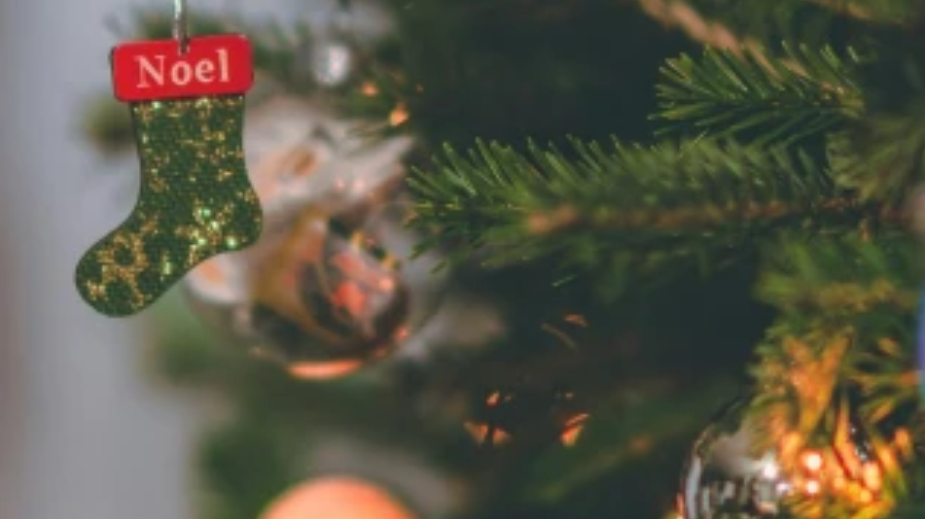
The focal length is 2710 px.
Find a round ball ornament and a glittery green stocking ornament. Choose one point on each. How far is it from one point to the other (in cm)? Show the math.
Round ball ornament: pixel (322, 246), depth ≈ 56.3 cm
Glittery green stocking ornament: pixel (176, 170), depth ≈ 48.6 cm
Difference across the image ≈ 2.9 cm
Depth difference = 56.3 - 48.6 = 7.7 cm
Total distance = sqrt(difference across the image^2 + depth difference^2) = sqrt(2.9^2 + 7.7^2) = 8.2 cm
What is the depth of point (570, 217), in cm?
41.7
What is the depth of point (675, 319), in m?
0.549
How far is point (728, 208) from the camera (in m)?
0.435
